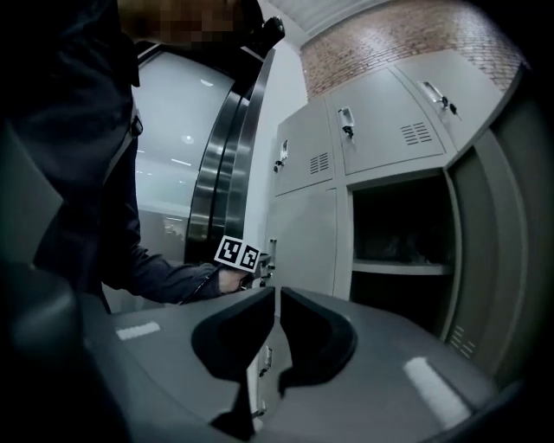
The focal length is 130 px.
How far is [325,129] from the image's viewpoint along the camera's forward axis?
0.397 m

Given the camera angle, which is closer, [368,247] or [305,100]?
[368,247]

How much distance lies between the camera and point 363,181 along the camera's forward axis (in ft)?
0.929

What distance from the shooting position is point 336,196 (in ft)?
1.101

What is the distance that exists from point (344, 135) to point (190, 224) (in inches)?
26.92

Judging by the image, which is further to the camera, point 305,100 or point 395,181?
point 305,100

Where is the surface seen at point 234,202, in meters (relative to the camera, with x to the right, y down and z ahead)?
(-0.159, -0.065, 0.459)

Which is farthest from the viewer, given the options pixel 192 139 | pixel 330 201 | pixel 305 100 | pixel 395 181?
pixel 305 100

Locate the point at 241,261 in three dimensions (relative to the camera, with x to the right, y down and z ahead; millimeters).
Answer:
(-86, 98, 293)

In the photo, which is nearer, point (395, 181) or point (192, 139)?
point (395, 181)

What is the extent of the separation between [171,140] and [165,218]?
1.244 ft

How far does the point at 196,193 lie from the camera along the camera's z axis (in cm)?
54.1

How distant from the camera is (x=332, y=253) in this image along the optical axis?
313mm

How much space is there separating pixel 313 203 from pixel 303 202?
0.138ft

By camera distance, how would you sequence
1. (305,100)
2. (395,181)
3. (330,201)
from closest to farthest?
(395,181)
(330,201)
(305,100)

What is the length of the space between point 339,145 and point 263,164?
346 millimetres

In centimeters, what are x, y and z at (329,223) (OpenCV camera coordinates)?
(13.9, 1.0, 33.8)

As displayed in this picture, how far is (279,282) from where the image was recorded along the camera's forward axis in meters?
0.428

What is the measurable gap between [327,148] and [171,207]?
651 mm

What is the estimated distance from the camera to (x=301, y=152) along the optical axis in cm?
46.8

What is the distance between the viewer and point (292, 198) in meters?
0.461

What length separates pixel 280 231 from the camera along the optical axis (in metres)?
0.473

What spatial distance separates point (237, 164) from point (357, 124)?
0.440m
